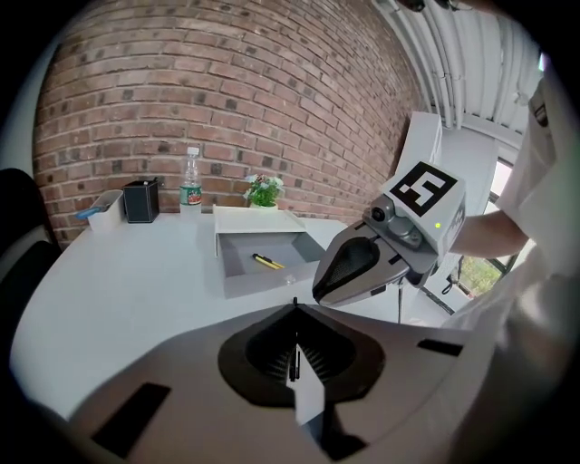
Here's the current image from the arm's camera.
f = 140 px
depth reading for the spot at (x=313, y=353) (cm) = 8
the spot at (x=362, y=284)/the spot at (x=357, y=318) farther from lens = spot at (x=362, y=284)
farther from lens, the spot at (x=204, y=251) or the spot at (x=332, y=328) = spot at (x=204, y=251)
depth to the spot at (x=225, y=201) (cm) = 51
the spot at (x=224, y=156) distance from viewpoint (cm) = 42
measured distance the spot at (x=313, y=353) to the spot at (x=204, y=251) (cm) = 31
